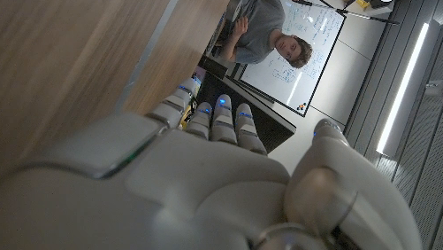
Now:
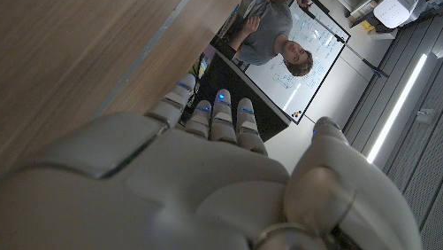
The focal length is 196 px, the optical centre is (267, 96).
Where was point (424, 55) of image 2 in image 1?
[426, 24]
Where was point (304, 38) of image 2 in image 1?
[299, 28]
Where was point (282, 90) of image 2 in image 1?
[283, 85]
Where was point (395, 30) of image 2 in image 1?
[392, 2]
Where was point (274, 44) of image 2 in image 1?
[269, 40]
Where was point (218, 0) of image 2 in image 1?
[193, 25]
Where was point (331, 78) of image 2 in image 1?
[331, 64]
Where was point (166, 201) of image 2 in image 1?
on the gripper
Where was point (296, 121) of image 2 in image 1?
[302, 113]
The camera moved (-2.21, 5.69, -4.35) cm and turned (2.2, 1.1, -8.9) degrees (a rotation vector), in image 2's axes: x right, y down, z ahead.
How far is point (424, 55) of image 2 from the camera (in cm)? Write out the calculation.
Match in image 1: (426, 24)
Lens distortion: small, but non-square pixels can throw off triangulation
Estimated depth ~ 193.9 cm
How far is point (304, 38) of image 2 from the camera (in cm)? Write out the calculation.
Match in image 1: (299, 28)
Lens distortion: small, but non-square pixels can throw off triangulation
Estimated depth ~ 228.5 cm
